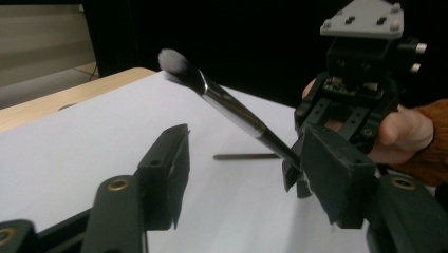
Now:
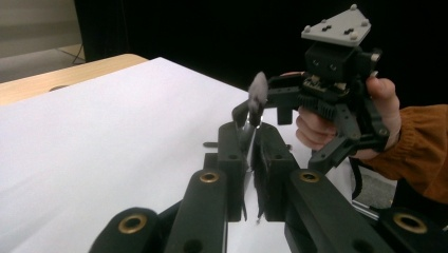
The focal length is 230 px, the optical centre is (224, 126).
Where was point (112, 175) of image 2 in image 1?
hidden
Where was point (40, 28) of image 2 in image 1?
[58, 50]
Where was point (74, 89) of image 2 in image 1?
[81, 106]
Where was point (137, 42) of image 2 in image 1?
[148, 56]
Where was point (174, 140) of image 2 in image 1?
hidden
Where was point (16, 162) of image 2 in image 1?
[19, 188]
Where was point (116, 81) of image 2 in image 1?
[124, 96]
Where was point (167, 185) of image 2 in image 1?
hidden
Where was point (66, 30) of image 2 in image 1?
[81, 49]
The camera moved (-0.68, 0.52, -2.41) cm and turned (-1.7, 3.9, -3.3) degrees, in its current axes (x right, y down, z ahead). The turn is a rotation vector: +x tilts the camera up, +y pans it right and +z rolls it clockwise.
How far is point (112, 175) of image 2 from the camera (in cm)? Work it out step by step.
Same point in image 1: hidden, so can't triangulate
Depth by eye ≈ 27.2 cm
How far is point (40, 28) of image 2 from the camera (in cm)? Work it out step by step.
Same point in image 1: (58, 50)
Lens distortion: small
Without the rotation = (58, 50) rotated by (1.7, -3.9, 3.3) degrees = (36, 27)
Parallax in x = 36 − 40 = -4 px, too small to triangulate
Depth by eye ≈ 132.5 cm
